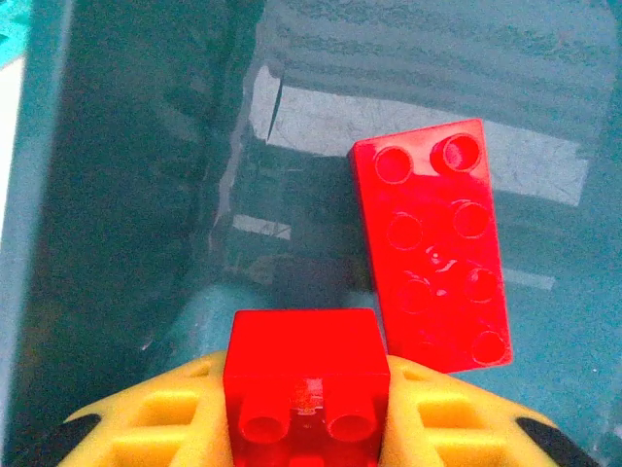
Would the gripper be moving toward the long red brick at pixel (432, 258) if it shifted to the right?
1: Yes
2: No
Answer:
1
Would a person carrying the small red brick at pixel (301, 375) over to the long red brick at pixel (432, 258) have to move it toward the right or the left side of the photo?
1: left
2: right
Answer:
2
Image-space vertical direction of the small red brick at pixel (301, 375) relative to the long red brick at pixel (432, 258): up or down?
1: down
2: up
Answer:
1
